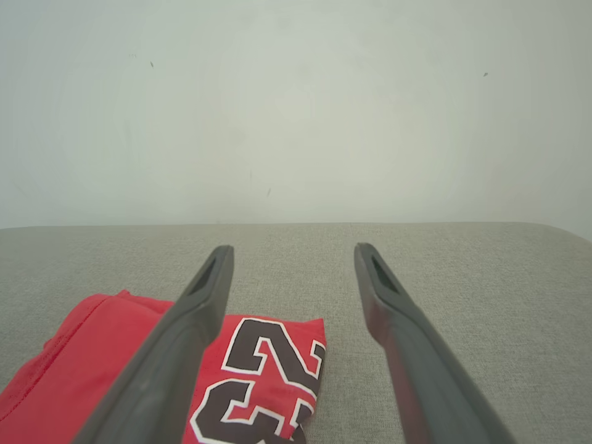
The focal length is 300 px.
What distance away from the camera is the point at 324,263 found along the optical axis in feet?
1.14

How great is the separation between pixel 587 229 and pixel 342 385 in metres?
0.66

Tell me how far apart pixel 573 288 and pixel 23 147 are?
0.97 m

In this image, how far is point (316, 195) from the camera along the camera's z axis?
61.1 centimetres

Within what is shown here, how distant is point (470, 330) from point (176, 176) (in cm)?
58.4

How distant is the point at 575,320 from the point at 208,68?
61.4 cm

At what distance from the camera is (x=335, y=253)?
1.205 ft

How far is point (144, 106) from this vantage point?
0.59 meters

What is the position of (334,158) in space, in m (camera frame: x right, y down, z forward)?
(0.074, -0.121, 0.577)

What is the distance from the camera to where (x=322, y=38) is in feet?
1.66

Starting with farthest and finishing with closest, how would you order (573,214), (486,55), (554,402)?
(573,214), (486,55), (554,402)

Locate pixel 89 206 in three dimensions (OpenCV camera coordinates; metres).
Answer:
(-0.465, -0.035, 0.687)

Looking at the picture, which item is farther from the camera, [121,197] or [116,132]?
[121,197]

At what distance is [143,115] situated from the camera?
0.59 metres

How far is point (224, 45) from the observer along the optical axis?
1.737ft

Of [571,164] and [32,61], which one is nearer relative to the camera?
[571,164]

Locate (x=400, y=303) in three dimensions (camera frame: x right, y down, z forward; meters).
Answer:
(0.029, 0.022, 0.080)

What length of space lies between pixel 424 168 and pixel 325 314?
16.07 inches

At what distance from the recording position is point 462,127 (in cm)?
52.9

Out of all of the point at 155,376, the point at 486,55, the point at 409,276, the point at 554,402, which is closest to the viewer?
the point at 155,376

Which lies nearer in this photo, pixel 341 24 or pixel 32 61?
pixel 341 24

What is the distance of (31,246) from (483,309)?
1.968 feet

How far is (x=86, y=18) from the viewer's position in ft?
1.77
